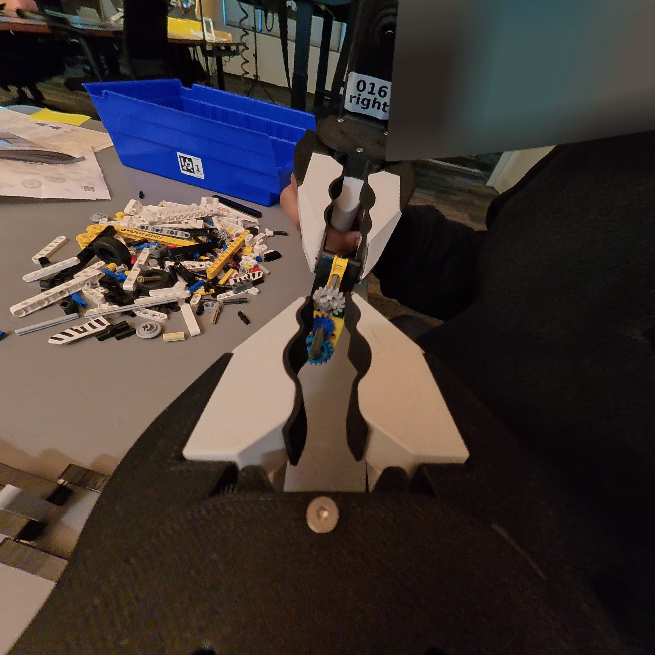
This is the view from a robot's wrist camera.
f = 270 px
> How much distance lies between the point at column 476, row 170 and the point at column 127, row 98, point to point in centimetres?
They're about 477.1 centimetres apart.
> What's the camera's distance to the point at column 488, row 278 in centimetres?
Estimated at 26.5 centimetres.
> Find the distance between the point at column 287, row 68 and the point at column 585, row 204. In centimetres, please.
The distance is about 159.5 centimetres.
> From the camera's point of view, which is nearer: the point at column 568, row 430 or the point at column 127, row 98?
That would be the point at column 568, row 430.
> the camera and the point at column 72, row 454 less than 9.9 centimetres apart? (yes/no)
No.
